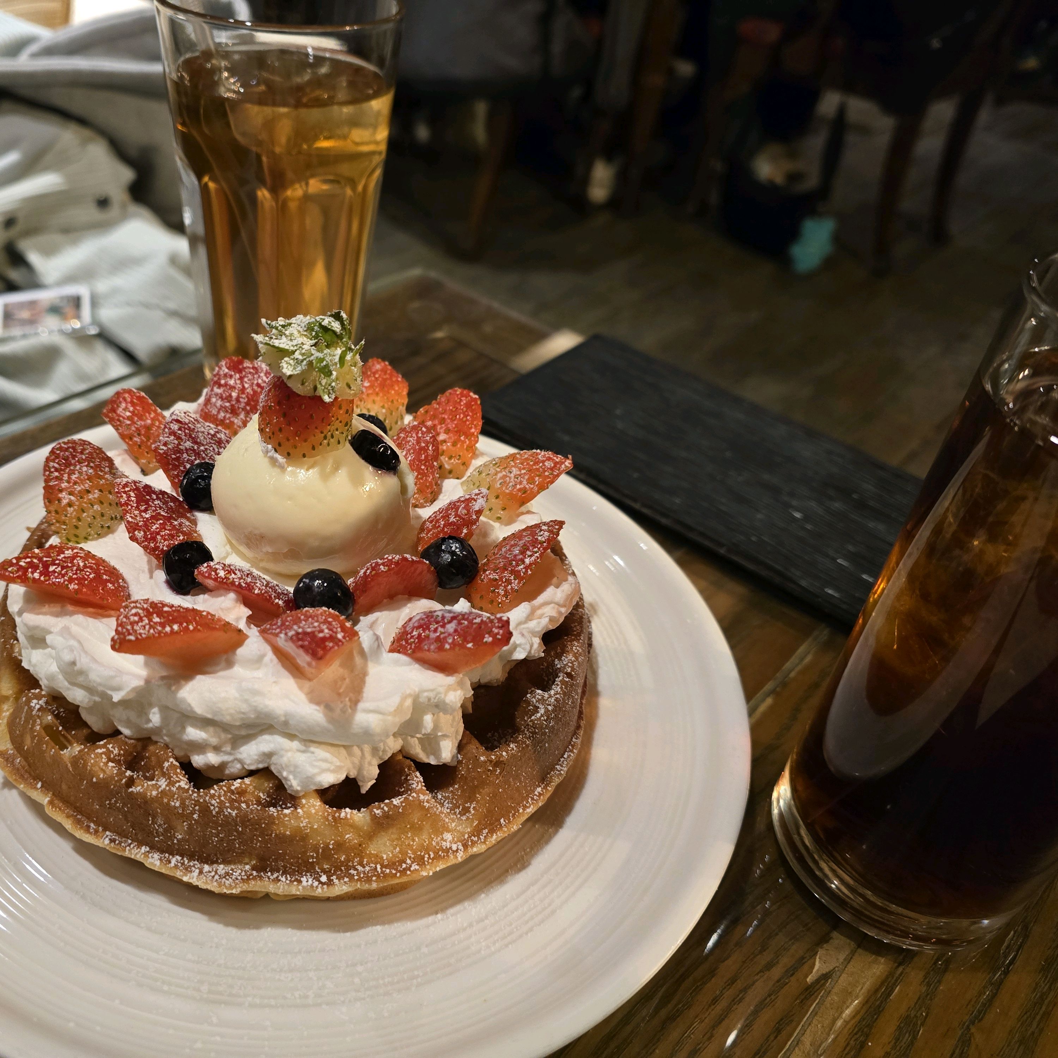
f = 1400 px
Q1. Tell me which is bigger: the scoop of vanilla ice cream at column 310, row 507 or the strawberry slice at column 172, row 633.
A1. The scoop of vanilla ice cream, in real size.

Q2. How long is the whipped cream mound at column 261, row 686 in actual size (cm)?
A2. It's about 14.1 cm long.

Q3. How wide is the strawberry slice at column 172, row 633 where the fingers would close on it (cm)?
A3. Maybe 1.5 cm.

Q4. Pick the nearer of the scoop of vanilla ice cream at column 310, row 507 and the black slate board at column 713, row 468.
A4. Should be the scoop of vanilla ice cream.

